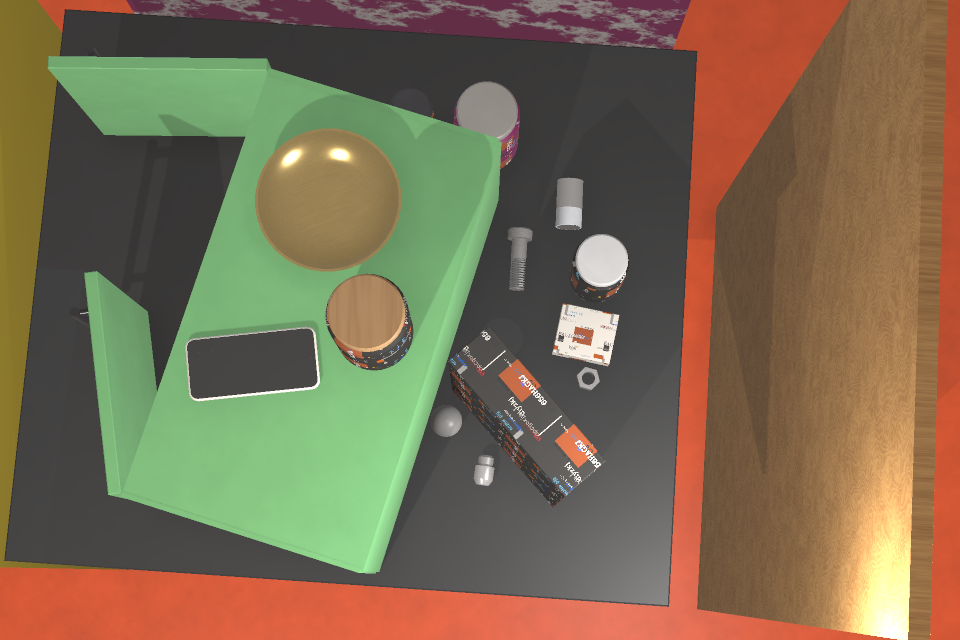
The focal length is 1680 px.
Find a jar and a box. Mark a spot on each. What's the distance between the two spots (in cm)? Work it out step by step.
Jar: pixel (598, 268), depth: about 202.8 cm
Box: pixel (585, 334), depth: about 210.7 cm
Gap in the image plane: about 8.1 cm
Depth gap = 210.7 - 202.8 = 7.9 cm
Straight-line distance = sqrt(gap in the image plane^2 + depth gap^2) = sqrt(8.1^2 + 7.9^2) = 11.3 cm
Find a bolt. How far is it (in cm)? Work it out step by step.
Position in the image: (518, 255)
Edges: (520, 227), (520, 290)
Span in the image = 290 - 227 = 63 px
Real span: about 7.9 cm
Depth = focal length * real span / span in the image = 1680 * 7.9 / 63 = 210.7 cm
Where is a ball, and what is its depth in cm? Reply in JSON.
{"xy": [446, 420], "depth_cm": 207.7}
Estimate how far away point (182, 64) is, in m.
1.88
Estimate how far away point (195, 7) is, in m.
2.60
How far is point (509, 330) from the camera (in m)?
2.12
